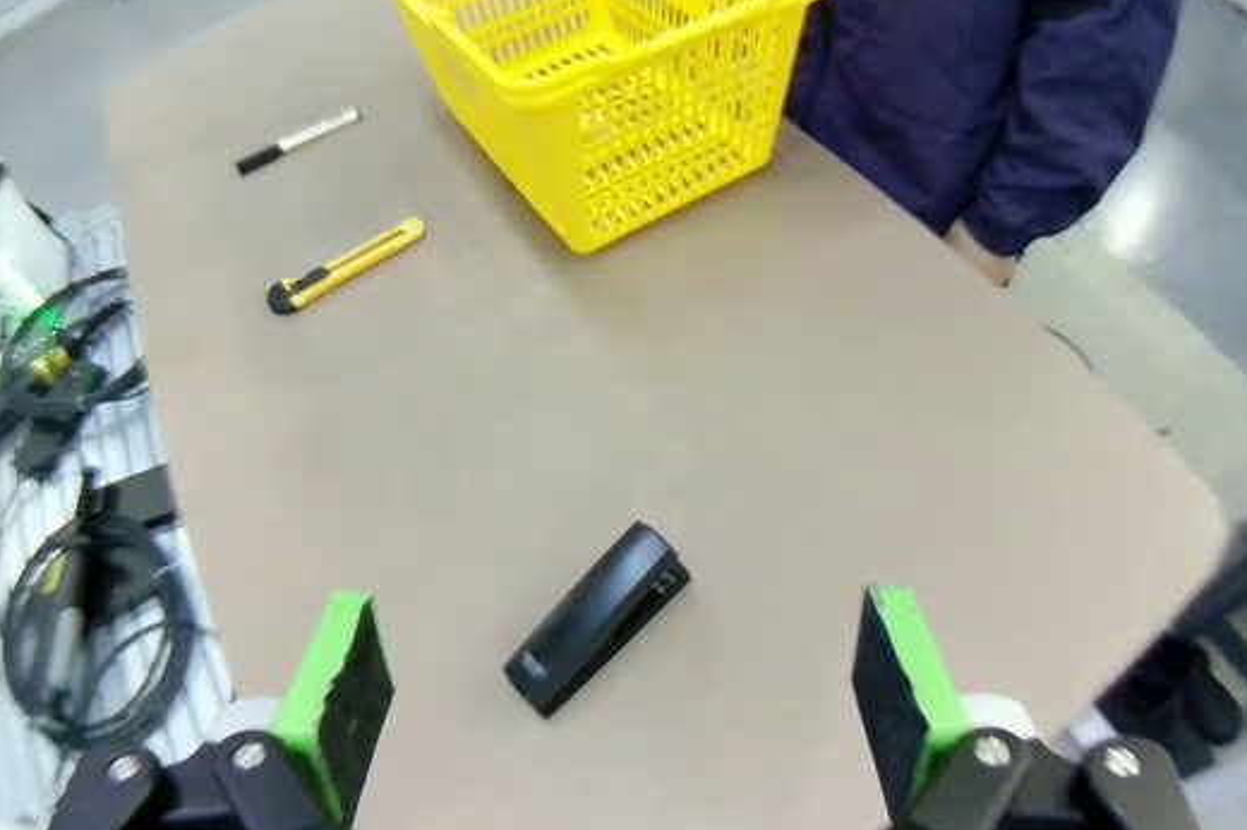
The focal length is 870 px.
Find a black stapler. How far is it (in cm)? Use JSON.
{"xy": [627, 586], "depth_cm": 45.0}
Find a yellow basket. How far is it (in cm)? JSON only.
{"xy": [605, 27], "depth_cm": 85.4}
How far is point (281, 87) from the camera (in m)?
0.907
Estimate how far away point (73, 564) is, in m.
0.657
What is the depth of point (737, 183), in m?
0.707
